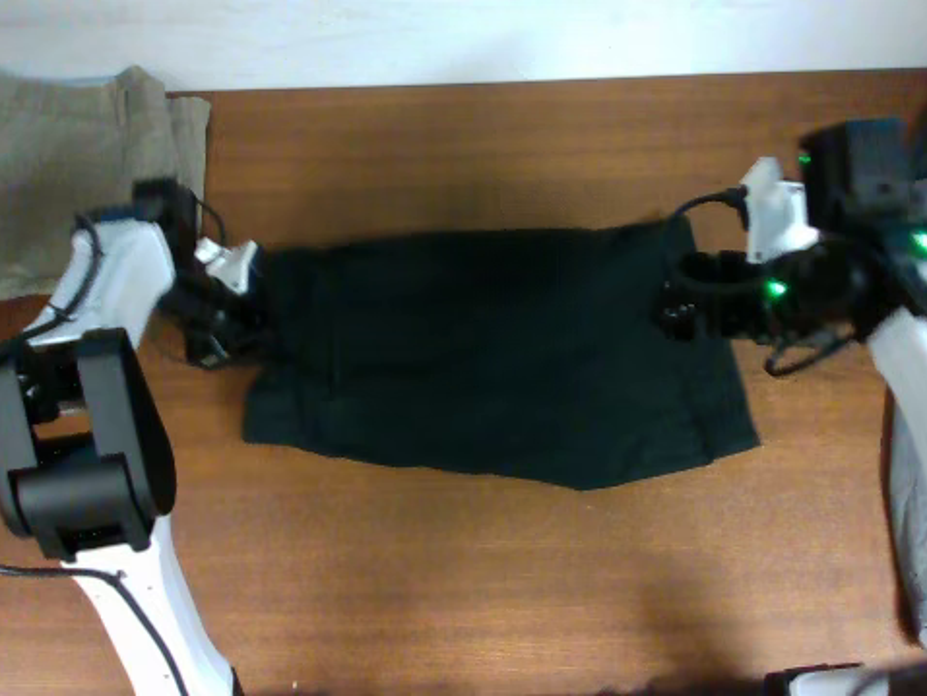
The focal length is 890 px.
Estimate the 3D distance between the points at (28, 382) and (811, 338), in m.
0.545
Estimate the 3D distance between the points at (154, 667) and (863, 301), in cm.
52.5
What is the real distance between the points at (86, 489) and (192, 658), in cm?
17.5
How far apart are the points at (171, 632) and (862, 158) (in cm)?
54.9
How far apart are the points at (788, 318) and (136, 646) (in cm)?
50.4
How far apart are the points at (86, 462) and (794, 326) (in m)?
0.475
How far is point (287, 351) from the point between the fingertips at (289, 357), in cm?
1.1
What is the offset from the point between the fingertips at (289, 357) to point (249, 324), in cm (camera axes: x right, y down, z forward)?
-1.9, -3.3, -9.6
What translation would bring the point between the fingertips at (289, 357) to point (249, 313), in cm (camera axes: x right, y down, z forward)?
-2.1, -4.4, -9.1
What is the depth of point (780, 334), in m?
0.646
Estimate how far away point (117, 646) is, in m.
0.609
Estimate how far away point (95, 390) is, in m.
0.530
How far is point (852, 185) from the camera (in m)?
0.540
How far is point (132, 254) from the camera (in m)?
0.652
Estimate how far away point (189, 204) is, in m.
0.835
